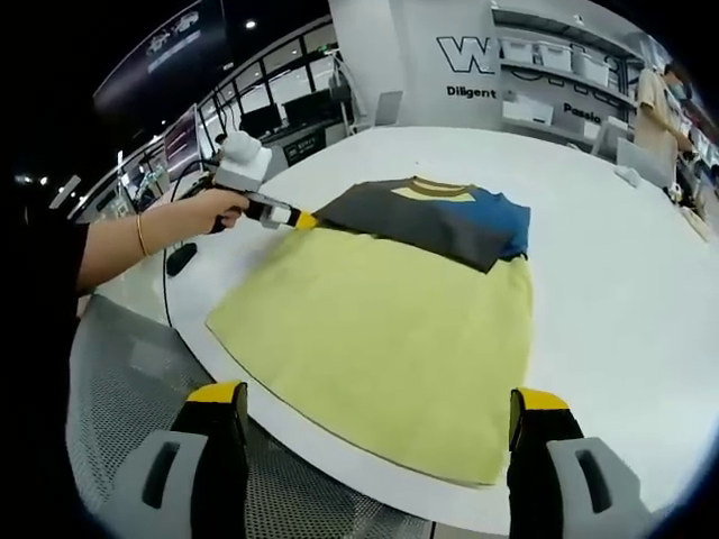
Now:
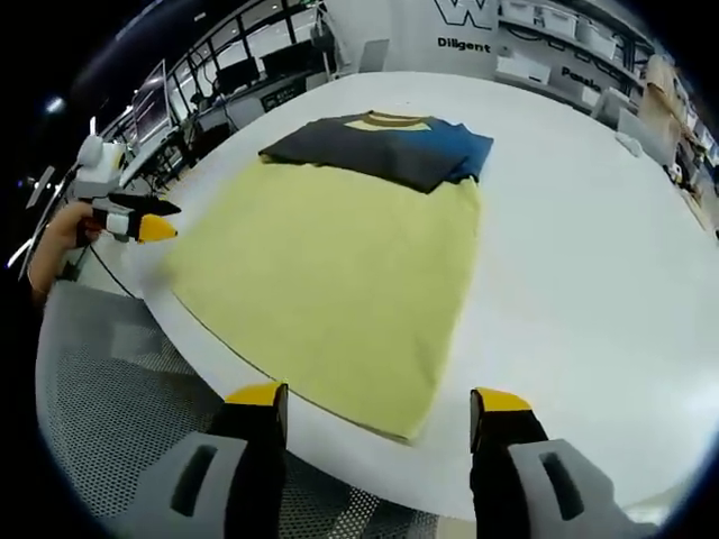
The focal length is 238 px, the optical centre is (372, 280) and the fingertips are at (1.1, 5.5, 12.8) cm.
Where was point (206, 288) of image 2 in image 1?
[258, 344]
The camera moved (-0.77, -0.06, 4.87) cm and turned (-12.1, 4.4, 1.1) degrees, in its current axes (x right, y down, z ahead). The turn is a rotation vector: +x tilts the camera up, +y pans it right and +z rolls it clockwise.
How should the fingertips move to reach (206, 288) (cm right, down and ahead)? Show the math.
In image 1: (258, 344)
Lens distortion: too large to triangulate
Depth by eye ≈ 20.1 cm
Right of the camera ≈ -17.1 cm
Down from the camera ≈ 0.7 cm
From the fingertips = (right, down, depth) - fingertips = (-17.1, 0.7, 20.1) - (1.1, 5.5, 12.8) = (-18.2, -4.8, 7.3) cm
Is that point where the fingertips would close? no
